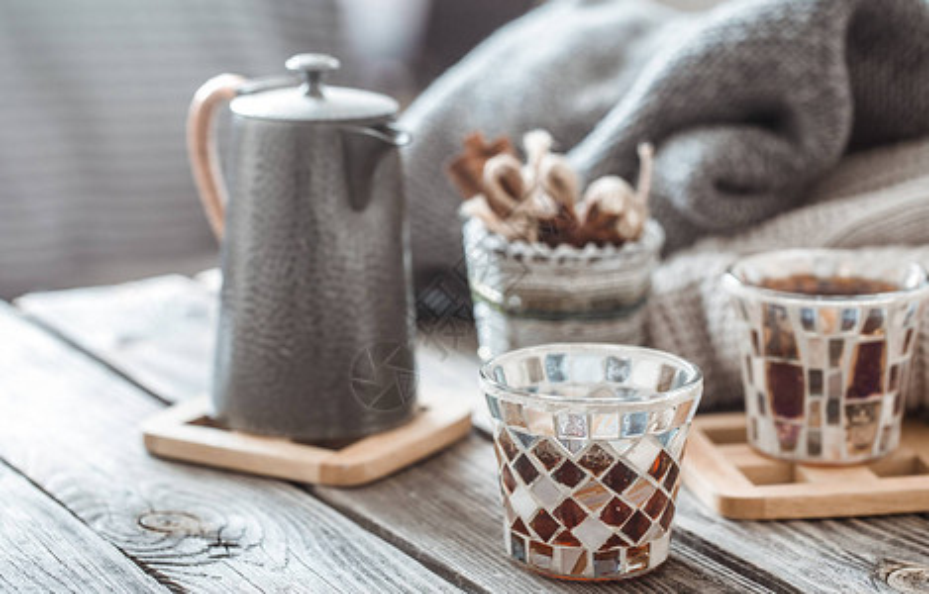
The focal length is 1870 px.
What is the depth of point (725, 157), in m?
1.05
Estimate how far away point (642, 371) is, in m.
0.84
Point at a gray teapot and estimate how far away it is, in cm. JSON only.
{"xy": [308, 256], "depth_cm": 91.1}
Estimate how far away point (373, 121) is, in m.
0.91
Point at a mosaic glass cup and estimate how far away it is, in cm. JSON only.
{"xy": [589, 454], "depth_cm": 78.8}
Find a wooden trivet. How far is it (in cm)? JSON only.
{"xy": [306, 460], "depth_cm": 90.7}
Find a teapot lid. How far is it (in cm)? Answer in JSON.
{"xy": [313, 98], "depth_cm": 91.5}
